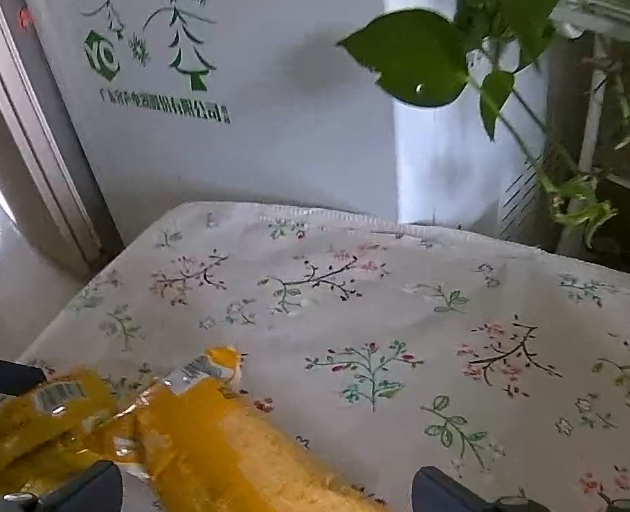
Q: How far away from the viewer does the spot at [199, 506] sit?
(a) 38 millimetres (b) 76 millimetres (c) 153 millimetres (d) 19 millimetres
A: (c)
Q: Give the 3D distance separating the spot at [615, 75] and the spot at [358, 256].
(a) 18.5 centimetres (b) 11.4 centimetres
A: (a)
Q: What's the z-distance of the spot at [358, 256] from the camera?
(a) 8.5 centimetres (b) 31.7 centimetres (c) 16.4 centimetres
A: (b)
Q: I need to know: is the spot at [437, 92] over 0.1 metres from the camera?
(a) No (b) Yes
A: (b)
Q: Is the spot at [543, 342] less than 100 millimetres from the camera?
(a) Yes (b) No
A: (b)
